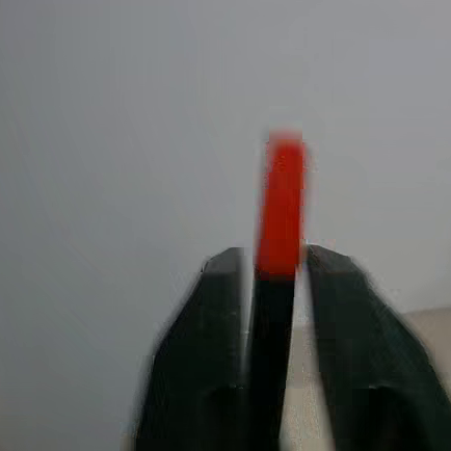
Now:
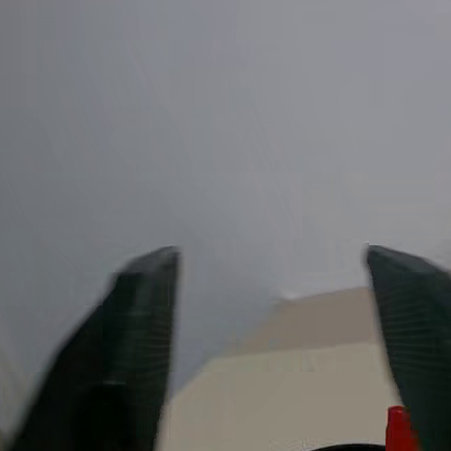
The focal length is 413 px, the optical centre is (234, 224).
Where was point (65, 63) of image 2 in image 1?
[57, 84]
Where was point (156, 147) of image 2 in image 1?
[143, 172]
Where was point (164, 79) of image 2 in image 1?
[155, 106]
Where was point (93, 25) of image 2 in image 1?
[87, 49]
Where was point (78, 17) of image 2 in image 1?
[72, 40]
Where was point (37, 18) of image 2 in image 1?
[31, 38]
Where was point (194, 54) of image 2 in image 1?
[187, 84]
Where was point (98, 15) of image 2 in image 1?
[92, 39]
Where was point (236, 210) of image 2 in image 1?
[221, 239]
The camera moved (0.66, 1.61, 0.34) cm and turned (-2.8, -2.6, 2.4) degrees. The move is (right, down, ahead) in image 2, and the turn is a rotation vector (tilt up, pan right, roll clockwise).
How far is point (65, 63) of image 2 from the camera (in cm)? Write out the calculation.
Match in image 1: (57, 84)
Lens distortion: small
Without the rotation = (57, 84) rotated by (2.8, 2.6, -2.4) degrees = (70, 71)
Shift in y = 71 - 63 = 8 px, too small to triangulate
Depth ≈ 84.2 cm
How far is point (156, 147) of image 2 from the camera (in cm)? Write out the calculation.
Match in image 1: (143, 172)
Lens distortion: small
Without the rotation = (143, 172) rotated by (2.8, 2.6, -2.4) degrees = (159, 155)
Shift in y = 155 - 147 = 8 px, too small to triangulate
Depth ≈ 80.4 cm
